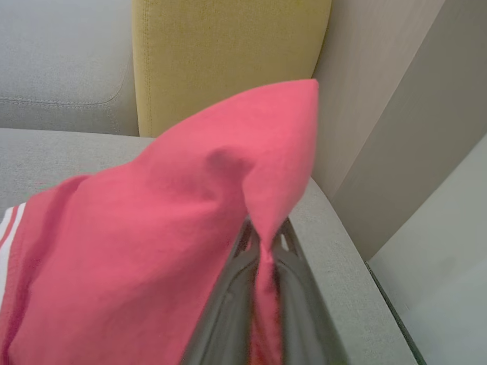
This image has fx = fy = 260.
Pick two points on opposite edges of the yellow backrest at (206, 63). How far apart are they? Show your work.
Real size ≈ 29.6 cm
Edges: (134, 63), (315, 63)
Apparent size = 315 - 134 = 181 px
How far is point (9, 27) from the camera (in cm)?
54.3
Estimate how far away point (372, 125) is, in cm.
36.2
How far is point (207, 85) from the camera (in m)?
0.42
